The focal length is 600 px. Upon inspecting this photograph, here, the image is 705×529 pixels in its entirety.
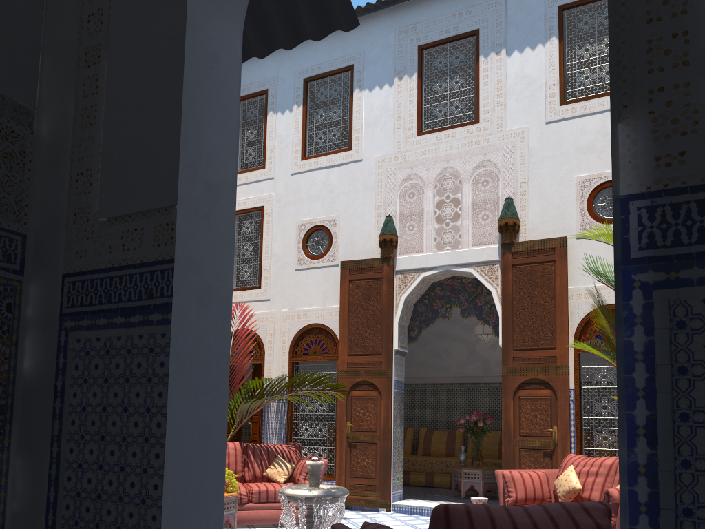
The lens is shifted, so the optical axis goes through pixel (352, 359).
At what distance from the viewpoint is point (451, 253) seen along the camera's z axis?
5806mm

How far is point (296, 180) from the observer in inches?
266

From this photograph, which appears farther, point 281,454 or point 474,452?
point 474,452

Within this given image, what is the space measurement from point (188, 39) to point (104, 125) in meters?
0.38

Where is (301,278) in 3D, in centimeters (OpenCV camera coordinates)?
(-55, -89, 660)

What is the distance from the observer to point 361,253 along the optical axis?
20.6ft

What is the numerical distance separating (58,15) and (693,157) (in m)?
1.44

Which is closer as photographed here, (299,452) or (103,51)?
(103,51)

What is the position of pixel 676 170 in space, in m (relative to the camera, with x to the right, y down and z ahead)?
(0.42, -0.24, 0.78)

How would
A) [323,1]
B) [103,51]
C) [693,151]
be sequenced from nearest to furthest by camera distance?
[693,151] → [103,51] → [323,1]

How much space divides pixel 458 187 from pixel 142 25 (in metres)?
4.91

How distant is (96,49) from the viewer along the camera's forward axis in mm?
1345

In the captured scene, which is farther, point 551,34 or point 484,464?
point 484,464

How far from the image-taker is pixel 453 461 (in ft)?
23.9

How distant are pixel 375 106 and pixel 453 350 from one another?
3.29 metres

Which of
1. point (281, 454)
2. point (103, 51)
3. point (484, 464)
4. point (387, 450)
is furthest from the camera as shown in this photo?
point (484, 464)

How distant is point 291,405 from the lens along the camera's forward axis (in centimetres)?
653

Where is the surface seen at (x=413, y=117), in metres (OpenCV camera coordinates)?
(0.62, -2.47, 6.15)

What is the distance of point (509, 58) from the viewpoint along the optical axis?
5.75 metres

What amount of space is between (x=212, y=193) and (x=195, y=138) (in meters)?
0.09

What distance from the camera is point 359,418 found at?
19.8 ft

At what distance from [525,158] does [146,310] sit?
5.14 m

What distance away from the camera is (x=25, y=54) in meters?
1.40
